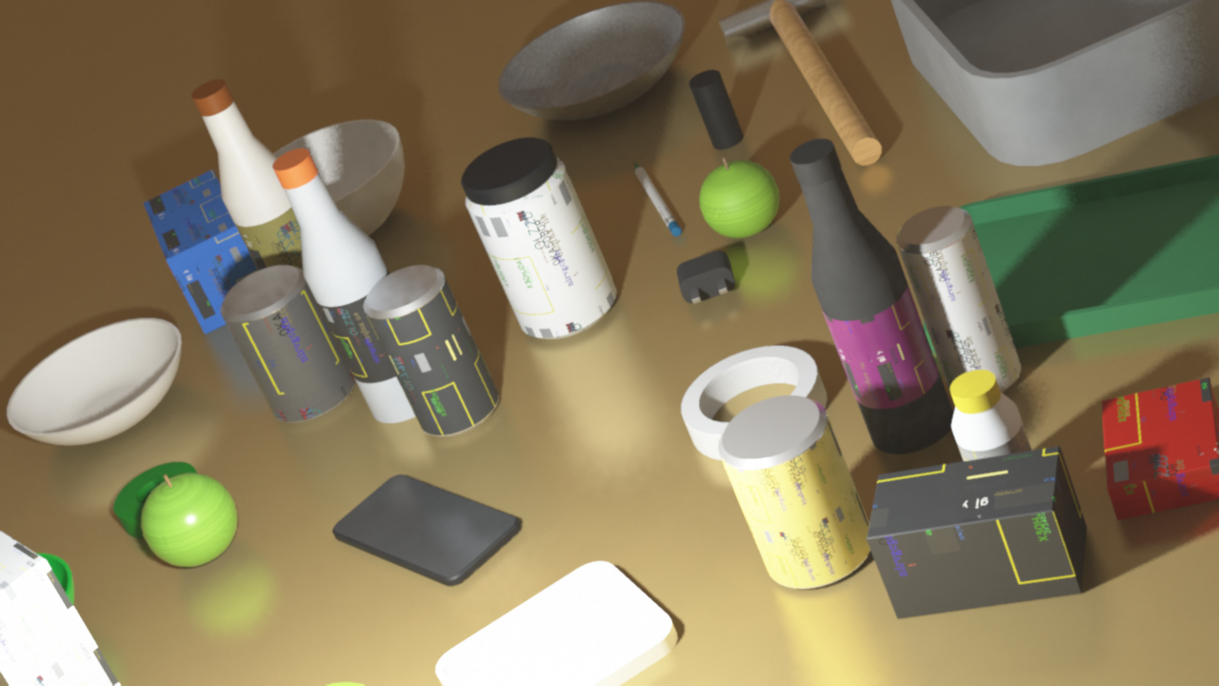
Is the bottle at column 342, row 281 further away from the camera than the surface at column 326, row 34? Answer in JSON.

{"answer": false}

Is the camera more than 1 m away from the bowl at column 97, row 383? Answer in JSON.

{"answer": true}

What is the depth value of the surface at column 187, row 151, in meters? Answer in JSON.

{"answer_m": 2.69}

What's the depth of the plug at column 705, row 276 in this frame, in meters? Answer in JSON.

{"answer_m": 2.10}

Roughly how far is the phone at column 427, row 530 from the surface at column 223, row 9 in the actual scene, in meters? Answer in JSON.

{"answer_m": 1.16}

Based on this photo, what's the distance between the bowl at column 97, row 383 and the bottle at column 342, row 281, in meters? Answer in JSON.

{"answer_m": 0.38}

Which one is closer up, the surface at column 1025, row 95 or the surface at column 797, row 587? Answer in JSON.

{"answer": "surface at column 797, row 587"}

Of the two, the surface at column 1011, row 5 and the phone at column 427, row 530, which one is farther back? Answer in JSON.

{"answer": "surface at column 1011, row 5"}

